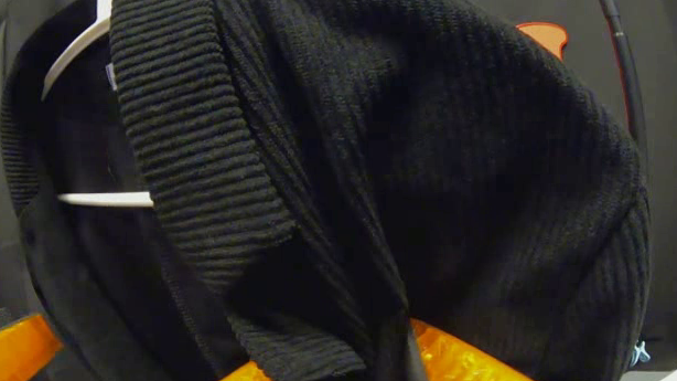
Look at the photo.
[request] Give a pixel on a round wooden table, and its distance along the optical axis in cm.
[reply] I can't spot any round wooden table.
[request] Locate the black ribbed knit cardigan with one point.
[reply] (x=421, y=170)
